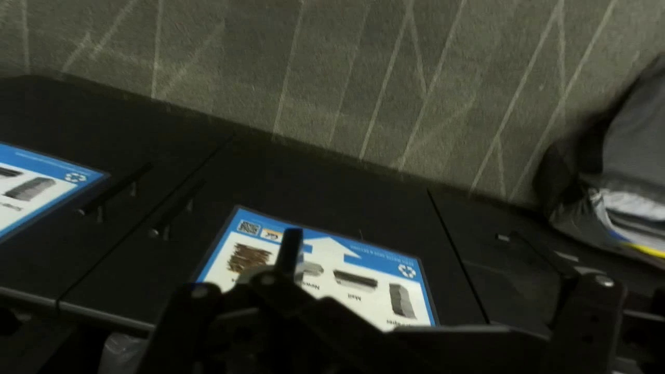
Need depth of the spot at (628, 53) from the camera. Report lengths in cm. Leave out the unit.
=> 84.2
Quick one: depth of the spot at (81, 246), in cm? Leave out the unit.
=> 40.2
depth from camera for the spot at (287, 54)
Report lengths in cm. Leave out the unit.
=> 86.8
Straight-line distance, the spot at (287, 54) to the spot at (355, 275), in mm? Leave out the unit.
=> 575
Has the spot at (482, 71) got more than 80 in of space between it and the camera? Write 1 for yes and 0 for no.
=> 0
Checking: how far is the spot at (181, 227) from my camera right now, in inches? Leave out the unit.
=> 19.0
